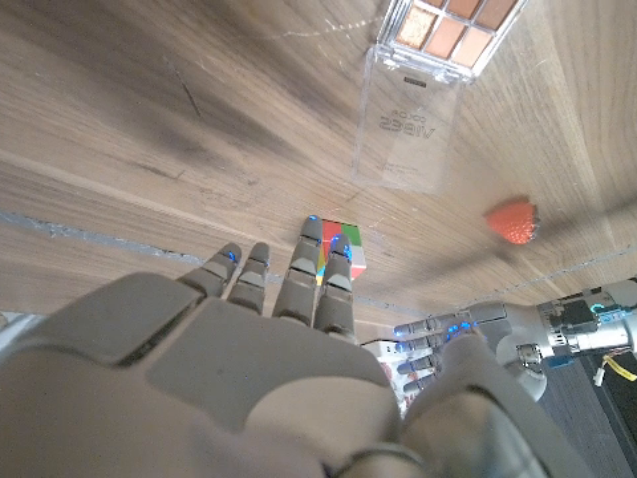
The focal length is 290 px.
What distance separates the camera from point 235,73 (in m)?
0.18

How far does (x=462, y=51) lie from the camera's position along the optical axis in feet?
0.59

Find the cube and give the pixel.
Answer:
(356, 252)

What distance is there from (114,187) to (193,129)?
0.09m

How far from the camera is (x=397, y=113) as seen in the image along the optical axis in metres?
0.21

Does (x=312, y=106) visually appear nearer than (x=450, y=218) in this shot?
Yes

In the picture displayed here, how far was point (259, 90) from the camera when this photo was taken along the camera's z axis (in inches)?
7.41

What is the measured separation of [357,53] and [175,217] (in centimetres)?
20.8

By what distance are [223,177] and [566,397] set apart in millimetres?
2056

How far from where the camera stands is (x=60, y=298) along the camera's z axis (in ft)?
1.29

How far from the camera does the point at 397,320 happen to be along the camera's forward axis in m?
0.72

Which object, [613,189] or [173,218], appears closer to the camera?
[173,218]

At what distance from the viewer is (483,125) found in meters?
0.23

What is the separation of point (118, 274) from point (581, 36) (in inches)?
18.49

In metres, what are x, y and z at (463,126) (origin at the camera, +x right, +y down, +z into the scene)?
(0.113, -0.080, 0.233)

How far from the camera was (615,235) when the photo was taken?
440 mm

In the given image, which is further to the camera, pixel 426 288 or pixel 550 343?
pixel 426 288

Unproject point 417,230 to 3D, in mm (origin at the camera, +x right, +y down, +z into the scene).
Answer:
(120, -9, 358)
